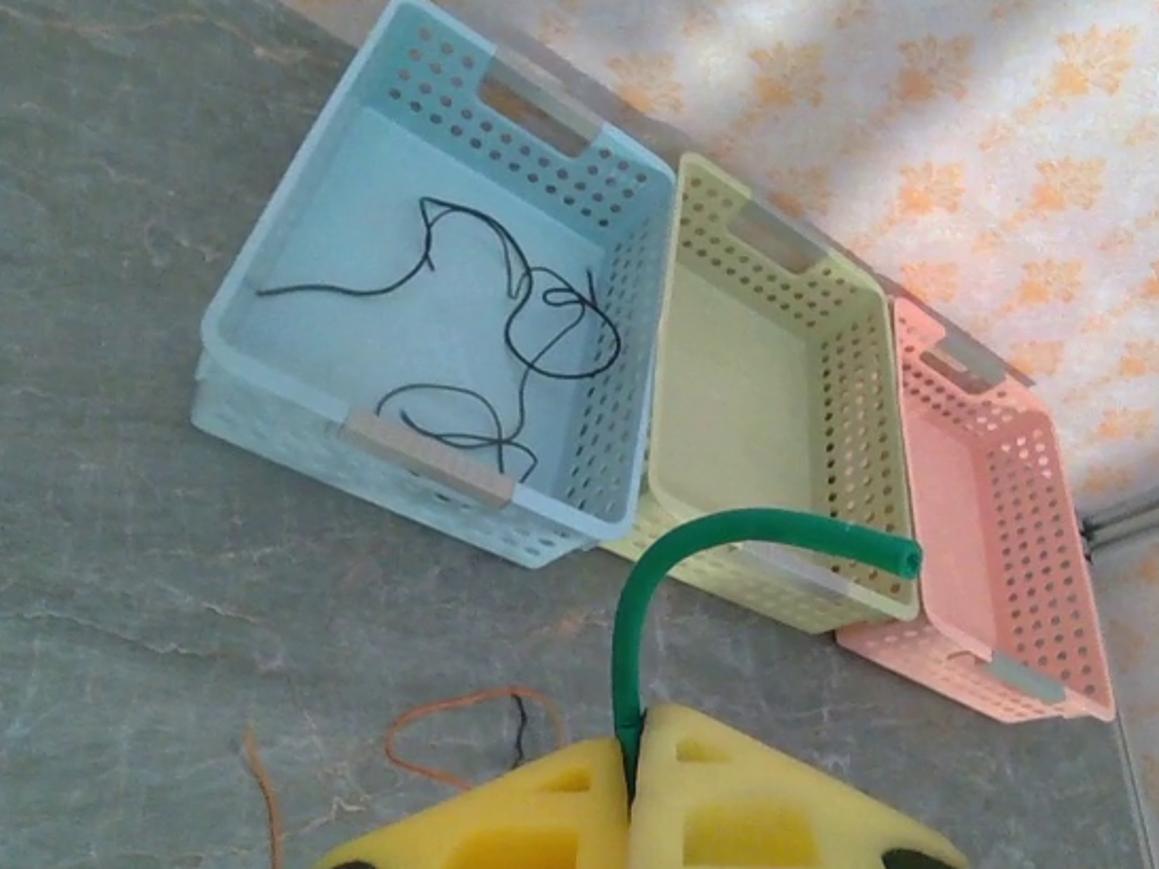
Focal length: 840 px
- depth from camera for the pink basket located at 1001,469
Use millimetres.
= 756
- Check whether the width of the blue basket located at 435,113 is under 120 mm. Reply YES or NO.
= NO.
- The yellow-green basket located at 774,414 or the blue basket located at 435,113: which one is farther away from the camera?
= yellow-green basket
